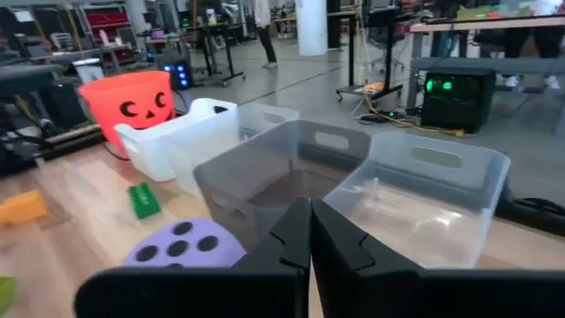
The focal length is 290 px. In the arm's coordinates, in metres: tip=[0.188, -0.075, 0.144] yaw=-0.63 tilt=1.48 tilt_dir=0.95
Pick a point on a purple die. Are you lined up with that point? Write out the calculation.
Purple die: pixel (192, 243)
Where the gripper would land if lowered vertically: below the picture
Offset right in the picture ~ -0.091 m
Offset up in the picture ~ 0.082 m
Picture right, in the arm's axes = (cos(yaw), sin(yaw)) = (cos(-0.63), sin(-0.63)) = (0.808, -0.589)
Picture up, in the arm's axes = (-sin(yaw), cos(yaw)) = (0.589, 0.808)
Move = offset right * picture right + offset up * picture up = -0.091 * (0.808, -0.589) + 0.082 * (0.589, 0.808) = (-0.025, 0.120) m
Goal = tip + move = (0.188, -0.075) + (-0.025, 0.120) = (0.163, 0.045) m
Distance to move = sqrt((-0.025)**2 + 0.120**2) = 0.123 m
Lined up (within 0.02 m)? 0.123 >= 0.02, so no
